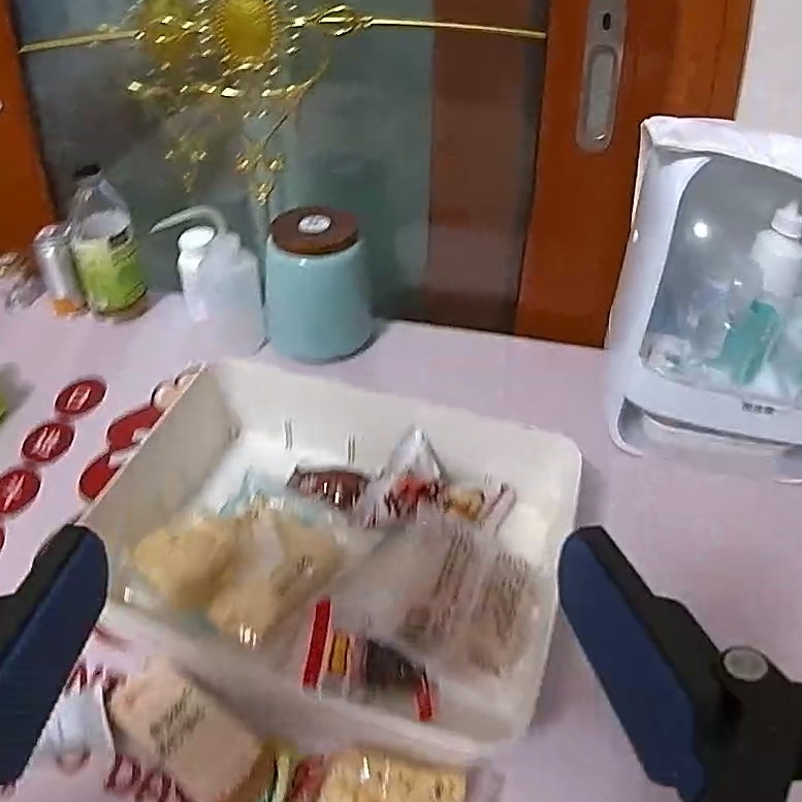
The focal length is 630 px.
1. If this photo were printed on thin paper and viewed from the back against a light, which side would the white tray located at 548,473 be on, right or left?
left
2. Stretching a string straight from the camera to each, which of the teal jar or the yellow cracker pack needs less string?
the yellow cracker pack
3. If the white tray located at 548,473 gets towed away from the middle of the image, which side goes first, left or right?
right
